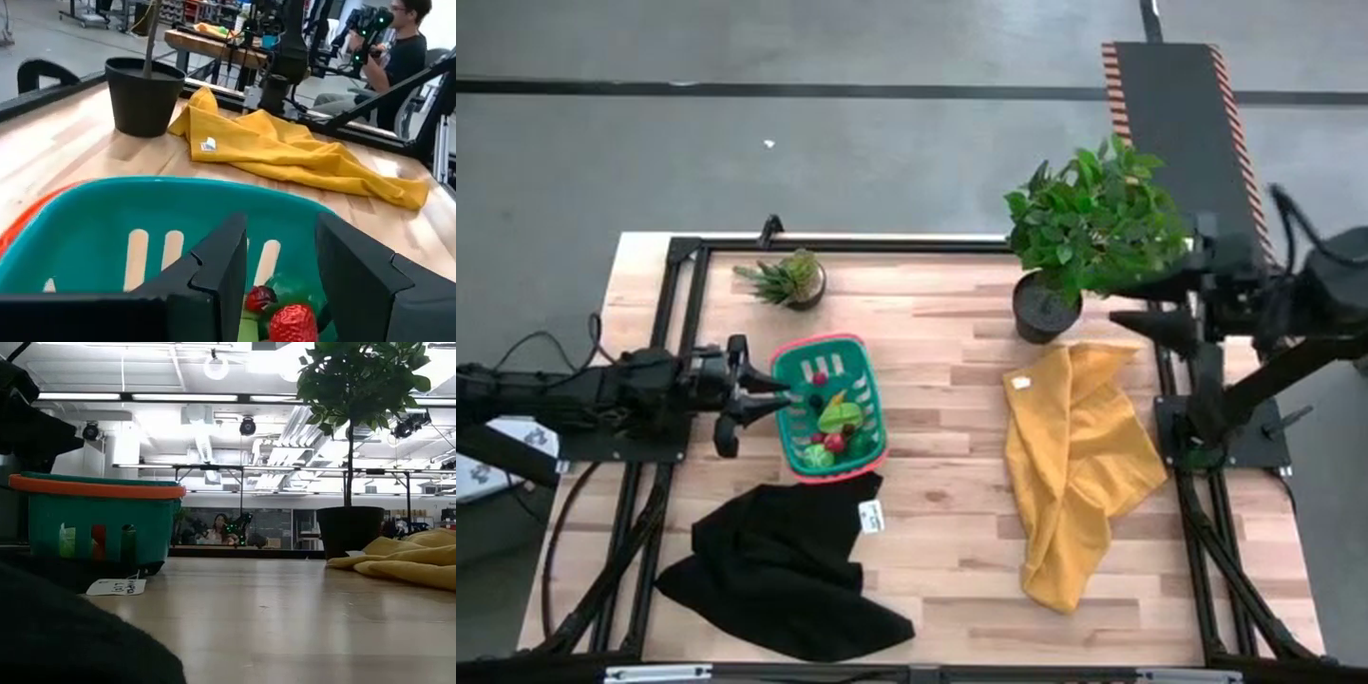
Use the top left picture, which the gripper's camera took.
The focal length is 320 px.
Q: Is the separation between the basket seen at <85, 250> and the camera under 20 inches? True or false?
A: true
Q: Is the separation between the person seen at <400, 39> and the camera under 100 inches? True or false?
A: true
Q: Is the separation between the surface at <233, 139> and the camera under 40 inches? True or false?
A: true
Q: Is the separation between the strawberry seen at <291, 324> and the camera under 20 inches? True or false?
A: true
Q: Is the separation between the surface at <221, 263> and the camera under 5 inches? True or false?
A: true
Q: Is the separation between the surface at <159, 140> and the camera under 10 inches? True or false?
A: false
